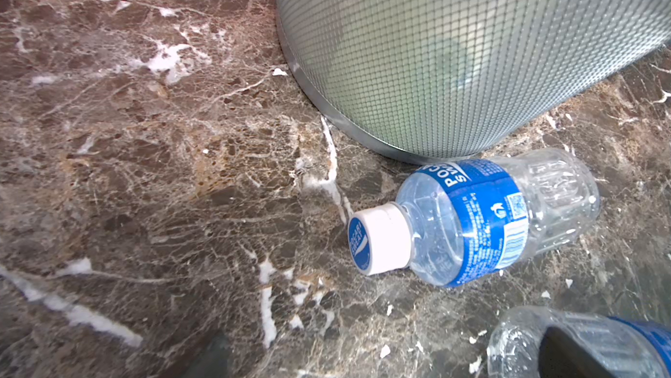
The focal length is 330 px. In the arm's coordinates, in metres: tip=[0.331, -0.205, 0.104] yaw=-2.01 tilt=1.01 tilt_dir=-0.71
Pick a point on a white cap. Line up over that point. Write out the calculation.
White cap: at (379, 226)
Where the gripper would land: (308, 346)
Gap right in the picture ≈ 0.019 m
Gap up in the picture ≈ 0.047 m
Picture right, in the arm's axes = (cos(yaw), sin(yaw)) = (cos(-2.01), sin(-2.01)) = (-0.425, -0.905)
Picture up, in the arm's axes = (-sin(yaw), cos(yaw)) = (0.905, -0.425)
Move = gap right · picture right + gap up · picture up = 0.019 · (-0.425, -0.905) + 0.047 · (0.905, -0.425) = (0.034, -0.037) m
Goal = tip + move = (0.331, -0.205) + (0.034, -0.037) = (0.365, -0.242) m
Distance to move = √(0.034² + (-0.037)²) = 0.050 m
Lined up already (within 0.02 m)? 0.050 ≥ 0.02, so no
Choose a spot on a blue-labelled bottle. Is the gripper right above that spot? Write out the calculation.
Blue-labelled bottle: at (475, 214)
Where the gripper would land: (308, 346)
Gap right in the picture ≈ 0.063 m
Gap up in the picture ≈ 0.053 m
Picture right, in the arm's axes = (cos(yaw), sin(yaw)) = (cos(-2.01), sin(-2.01)) = (-0.425, -0.905)
Picture up, in the arm's axes = (-sin(yaw), cos(yaw)) = (0.905, -0.425)
Move = gap right · picture right + gap up · picture up = 0.063 · (-0.425, -0.905) + 0.053 · (0.905, -0.425) = (0.021, -0.080) m
Goal = tip + move = (0.331, -0.205) + (0.021, -0.080) = (0.352, -0.285) m
Distance to move = √(0.021² + (-0.080)²) = 0.083 m
Lined up (within 0.02 m)? 0.083 ≥ 0.02, so no
